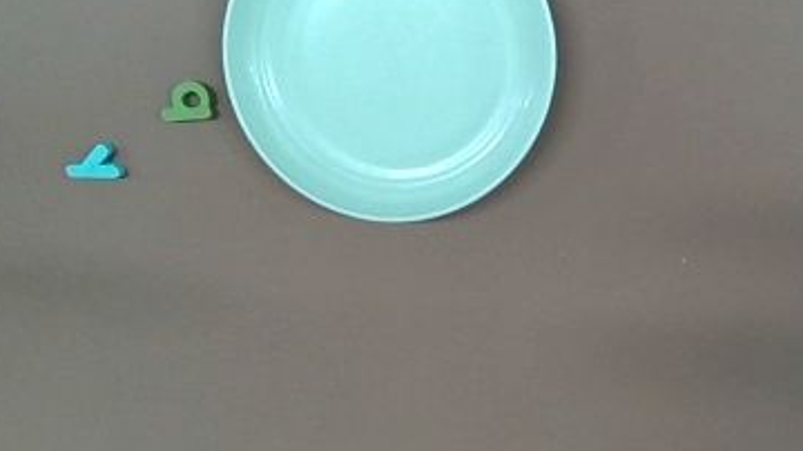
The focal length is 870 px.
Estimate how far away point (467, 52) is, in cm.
53.1
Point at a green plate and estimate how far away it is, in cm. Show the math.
Pixel: (387, 48)
Endpoints: (221, 52), (558, 52)
Size in the image = 558 - 221 = 337 px
True size ≈ 20.2 cm
Distance from the camera = focal length × true size / size in the image = 870 × 20.2 / 337 = 52.1 cm
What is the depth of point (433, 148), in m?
0.547
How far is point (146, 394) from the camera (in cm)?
59.9
